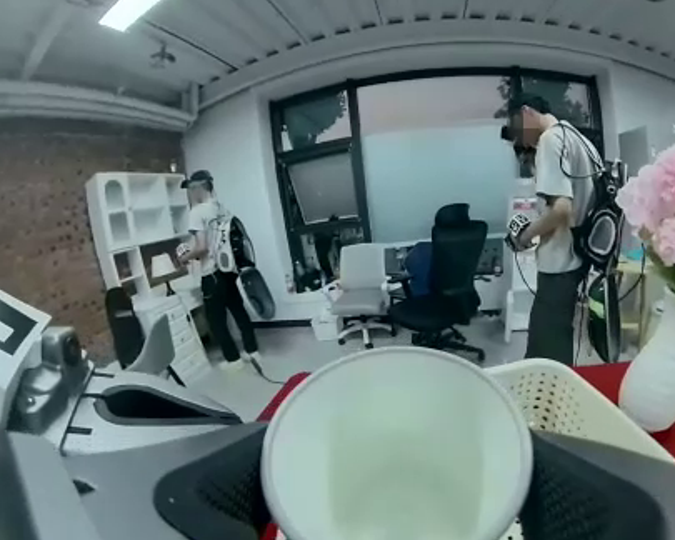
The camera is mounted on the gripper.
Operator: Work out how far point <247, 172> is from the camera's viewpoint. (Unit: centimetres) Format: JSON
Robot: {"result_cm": 270.0}
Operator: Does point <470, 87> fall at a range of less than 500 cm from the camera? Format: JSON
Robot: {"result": true}
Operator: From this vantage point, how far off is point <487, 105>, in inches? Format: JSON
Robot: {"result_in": 81.2}
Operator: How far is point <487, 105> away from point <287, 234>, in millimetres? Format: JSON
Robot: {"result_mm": 2557}
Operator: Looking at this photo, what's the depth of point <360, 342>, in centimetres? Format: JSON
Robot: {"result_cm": 223.1}
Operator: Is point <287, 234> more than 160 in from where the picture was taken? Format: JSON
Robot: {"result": false}
